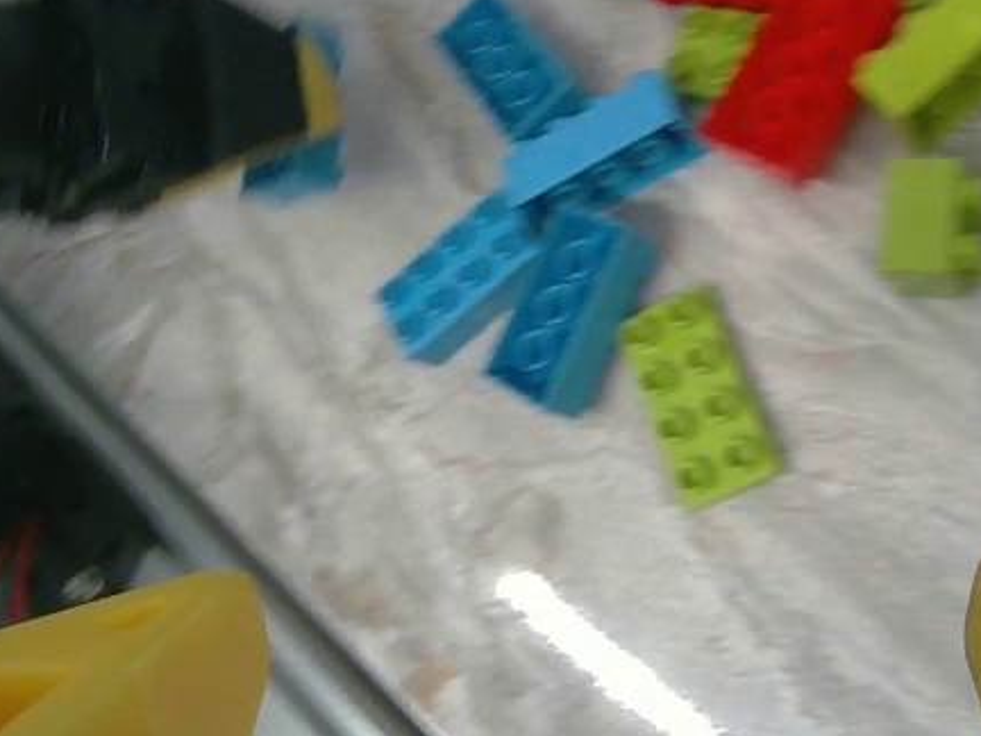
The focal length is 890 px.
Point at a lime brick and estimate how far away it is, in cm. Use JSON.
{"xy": [705, 396], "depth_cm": 27.1}
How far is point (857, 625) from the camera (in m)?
0.244
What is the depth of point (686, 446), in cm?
26.9
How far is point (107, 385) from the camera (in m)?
0.417
